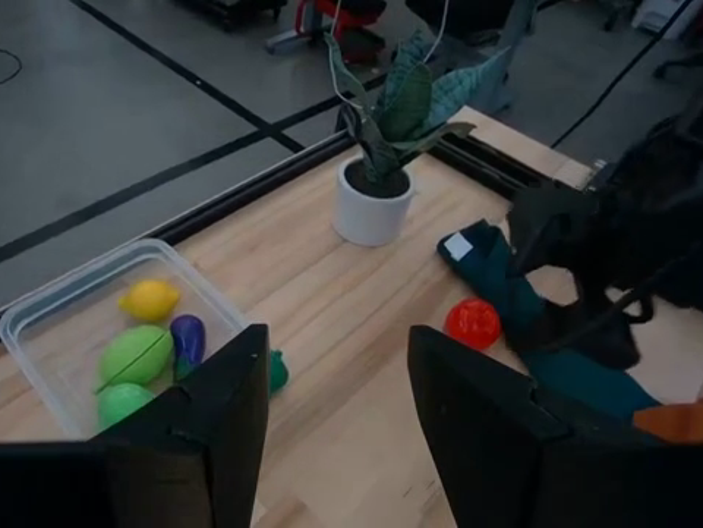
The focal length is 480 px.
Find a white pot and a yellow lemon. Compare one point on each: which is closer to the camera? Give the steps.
White pot: pixel (371, 217), depth ≈ 57.5 cm
Yellow lemon: pixel (150, 301), depth ≈ 47.5 cm
Compare the depths: 47.5 < 57.5
Closer: yellow lemon
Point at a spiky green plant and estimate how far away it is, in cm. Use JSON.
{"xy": [397, 125], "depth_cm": 50.6}
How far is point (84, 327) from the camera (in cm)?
48.9
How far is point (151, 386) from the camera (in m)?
0.438
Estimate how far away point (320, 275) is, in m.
0.570
